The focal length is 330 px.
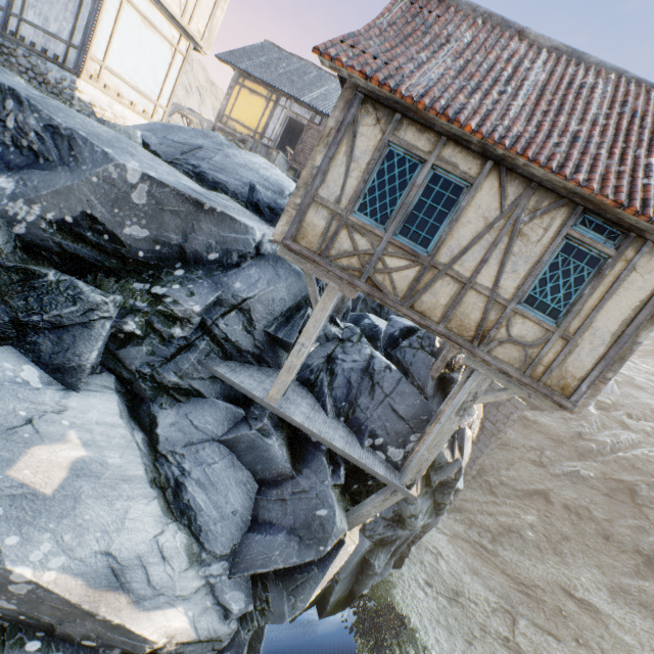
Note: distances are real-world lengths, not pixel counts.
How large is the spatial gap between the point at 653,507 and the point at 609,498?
7.10 ft

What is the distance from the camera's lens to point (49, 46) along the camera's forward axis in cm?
903

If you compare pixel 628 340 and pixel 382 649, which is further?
pixel 382 649

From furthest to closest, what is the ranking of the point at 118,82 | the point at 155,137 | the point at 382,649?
the point at 382,649, the point at 118,82, the point at 155,137

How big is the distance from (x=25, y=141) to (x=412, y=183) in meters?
6.13

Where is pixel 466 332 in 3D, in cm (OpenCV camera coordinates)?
(250, 10, 586)

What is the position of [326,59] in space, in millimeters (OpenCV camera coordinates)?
(-8, -4322, 5289)

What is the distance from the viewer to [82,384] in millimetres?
5777

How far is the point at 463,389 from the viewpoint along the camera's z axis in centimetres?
632

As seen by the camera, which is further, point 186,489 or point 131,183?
point 186,489

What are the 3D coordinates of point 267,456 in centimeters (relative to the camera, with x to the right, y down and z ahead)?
(-130, 281, 711)

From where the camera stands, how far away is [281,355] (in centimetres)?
853

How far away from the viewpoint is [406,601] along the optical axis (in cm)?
1255

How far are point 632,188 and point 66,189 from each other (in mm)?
8805

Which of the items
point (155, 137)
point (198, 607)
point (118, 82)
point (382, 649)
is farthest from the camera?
point (382, 649)

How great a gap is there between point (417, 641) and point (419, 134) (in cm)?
1533

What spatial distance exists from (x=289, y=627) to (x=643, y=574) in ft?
60.4

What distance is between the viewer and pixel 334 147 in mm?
5785

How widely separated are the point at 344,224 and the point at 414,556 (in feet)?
50.9

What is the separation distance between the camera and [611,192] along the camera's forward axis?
4.87 metres

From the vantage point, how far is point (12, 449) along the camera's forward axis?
4504mm

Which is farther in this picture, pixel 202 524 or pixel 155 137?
pixel 155 137

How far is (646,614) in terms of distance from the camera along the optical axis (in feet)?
48.0
